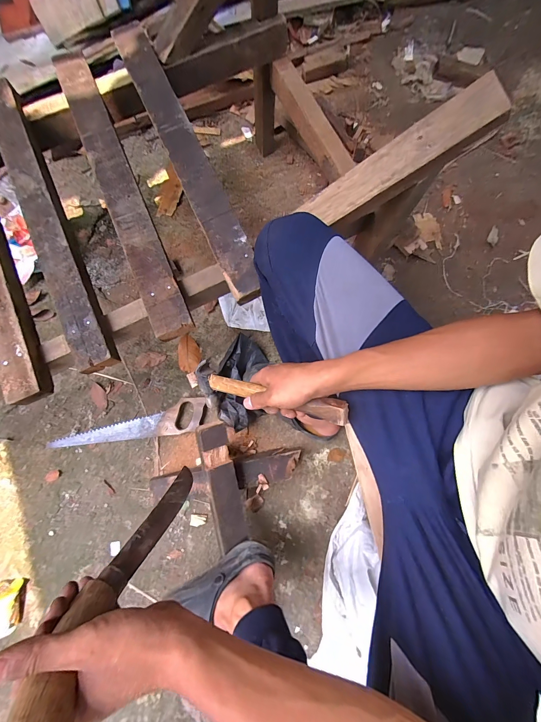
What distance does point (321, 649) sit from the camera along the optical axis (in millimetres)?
676

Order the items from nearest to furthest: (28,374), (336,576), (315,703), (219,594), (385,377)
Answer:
(315,703), (385,377), (28,374), (219,594), (336,576)

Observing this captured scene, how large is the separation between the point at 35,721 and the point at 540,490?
375mm

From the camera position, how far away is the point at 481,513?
0.302 m

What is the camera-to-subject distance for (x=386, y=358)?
35.0cm

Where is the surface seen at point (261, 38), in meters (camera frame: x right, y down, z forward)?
(-0.017, -0.646, 0.591)

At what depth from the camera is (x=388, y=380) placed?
0.359 metres

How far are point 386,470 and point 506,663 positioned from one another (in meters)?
0.203

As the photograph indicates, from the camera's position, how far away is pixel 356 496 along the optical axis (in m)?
0.753

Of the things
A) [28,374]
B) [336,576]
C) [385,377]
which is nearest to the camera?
[385,377]

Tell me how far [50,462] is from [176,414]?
0.348 m

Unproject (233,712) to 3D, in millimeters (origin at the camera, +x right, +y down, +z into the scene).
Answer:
(-26, 251, 211)

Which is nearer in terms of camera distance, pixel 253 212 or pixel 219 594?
pixel 219 594

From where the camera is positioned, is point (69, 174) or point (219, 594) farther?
point (69, 174)

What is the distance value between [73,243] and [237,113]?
2.407 feet

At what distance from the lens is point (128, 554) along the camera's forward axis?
1.063 feet

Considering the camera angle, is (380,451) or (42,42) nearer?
(380,451)

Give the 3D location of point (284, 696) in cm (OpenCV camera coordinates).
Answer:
(1.0, 25.3, 22.3)

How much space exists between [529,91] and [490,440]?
1.453m

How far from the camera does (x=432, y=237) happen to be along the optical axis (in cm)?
89.5

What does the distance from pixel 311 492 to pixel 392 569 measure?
1.435ft

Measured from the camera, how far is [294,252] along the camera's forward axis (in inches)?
14.91

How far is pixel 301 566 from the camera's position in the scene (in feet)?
2.392
